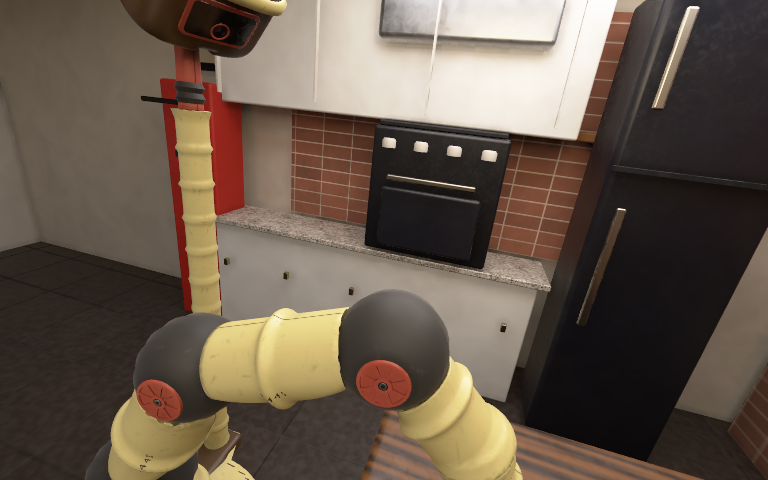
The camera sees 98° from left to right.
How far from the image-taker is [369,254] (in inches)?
82.67

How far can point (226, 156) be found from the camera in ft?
7.707

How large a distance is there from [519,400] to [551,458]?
141.5cm

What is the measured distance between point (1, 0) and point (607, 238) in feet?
16.108

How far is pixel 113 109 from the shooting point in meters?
2.889

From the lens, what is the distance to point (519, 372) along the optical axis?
8.203ft

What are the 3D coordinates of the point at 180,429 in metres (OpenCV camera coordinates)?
(-0.216, 0.201, 0.359)

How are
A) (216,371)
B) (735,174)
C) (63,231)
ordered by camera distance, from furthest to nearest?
1. (63,231)
2. (735,174)
3. (216,371)

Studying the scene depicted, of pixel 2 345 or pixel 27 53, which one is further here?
pixel 27 53

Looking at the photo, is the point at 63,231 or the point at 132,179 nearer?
the point at 132,179

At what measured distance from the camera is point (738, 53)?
1.267 meters

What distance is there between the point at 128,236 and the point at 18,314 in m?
1.006

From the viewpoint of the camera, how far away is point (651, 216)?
150.4cm

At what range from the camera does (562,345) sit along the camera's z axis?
179.5 cm

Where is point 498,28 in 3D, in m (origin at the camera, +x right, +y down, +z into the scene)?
(0.547, -1.010, 1.611)

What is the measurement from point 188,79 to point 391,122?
4.835 ft

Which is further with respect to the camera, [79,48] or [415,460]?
[79,48]

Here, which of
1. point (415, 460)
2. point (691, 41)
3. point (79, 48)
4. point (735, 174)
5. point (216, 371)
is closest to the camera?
point (216, 371)

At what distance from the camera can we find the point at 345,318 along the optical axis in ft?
1.033

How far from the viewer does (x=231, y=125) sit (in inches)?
92.07

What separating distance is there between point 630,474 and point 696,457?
1.646m

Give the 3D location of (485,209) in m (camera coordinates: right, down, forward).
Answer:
(0.548, -0.165, 1.821)

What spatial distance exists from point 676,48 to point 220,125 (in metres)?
2.388
